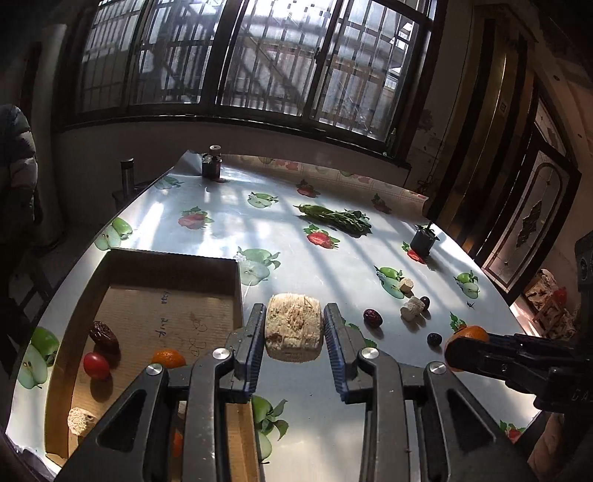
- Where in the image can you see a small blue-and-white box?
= not in frame
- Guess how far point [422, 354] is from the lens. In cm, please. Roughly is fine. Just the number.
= 28
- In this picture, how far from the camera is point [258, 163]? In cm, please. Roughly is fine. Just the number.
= 68
